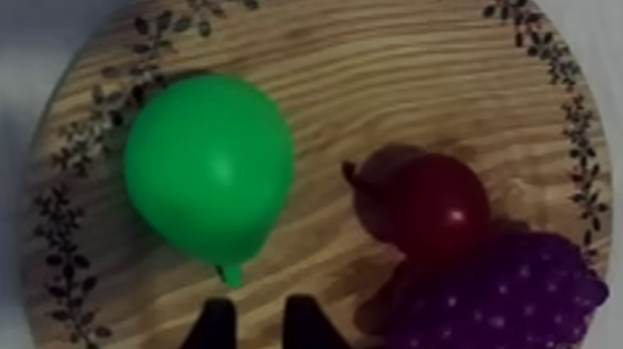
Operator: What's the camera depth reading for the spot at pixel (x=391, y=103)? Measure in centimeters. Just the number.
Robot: 30.4
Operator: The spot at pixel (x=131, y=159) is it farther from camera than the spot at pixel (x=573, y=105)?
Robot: nope
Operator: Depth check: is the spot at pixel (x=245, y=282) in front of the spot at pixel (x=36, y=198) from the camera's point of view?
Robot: nope
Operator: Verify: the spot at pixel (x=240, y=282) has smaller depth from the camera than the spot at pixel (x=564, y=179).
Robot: yep
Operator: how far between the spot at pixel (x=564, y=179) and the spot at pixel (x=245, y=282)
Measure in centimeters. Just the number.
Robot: 19.3
